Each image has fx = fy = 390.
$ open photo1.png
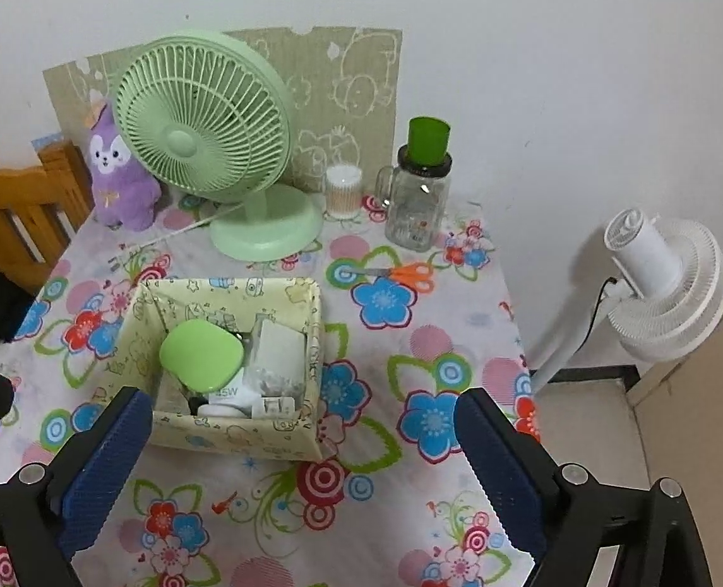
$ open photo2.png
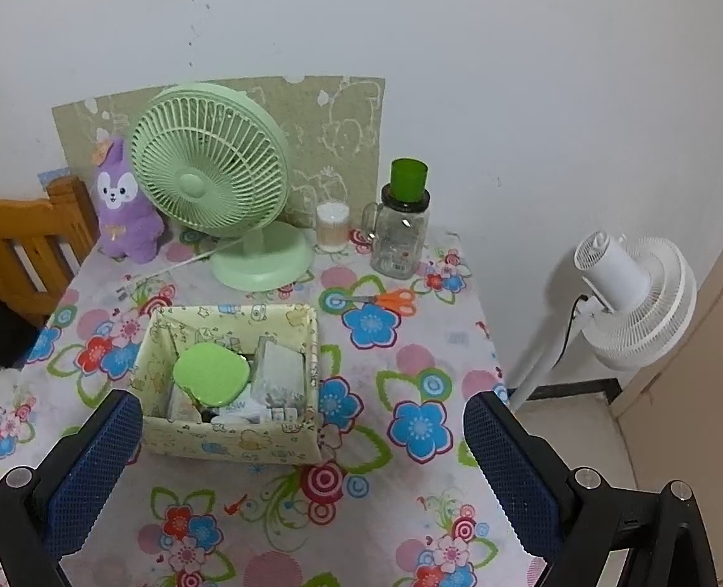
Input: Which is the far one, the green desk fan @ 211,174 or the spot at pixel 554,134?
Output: the spot at pixel 554,134
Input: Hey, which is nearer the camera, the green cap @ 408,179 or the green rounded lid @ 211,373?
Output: the green rounded lid
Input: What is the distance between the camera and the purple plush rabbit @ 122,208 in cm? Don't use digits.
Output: fifty-six centimetres
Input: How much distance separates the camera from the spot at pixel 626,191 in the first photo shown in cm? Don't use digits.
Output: sixty-six centimetres
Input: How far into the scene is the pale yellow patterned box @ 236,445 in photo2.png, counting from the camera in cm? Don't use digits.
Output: thirty-five centimetres
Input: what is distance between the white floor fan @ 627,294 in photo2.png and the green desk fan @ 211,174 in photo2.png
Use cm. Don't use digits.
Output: seventy-five centimetres
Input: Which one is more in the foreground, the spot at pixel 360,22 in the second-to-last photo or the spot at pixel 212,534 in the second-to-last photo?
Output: the spot at pixel 212,534 in the second-to-last photo
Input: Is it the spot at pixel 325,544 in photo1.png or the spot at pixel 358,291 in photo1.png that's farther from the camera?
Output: the spot at pixel 358,291 in photo1.png
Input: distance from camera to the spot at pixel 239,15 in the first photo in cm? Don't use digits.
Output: forty-three centimetres
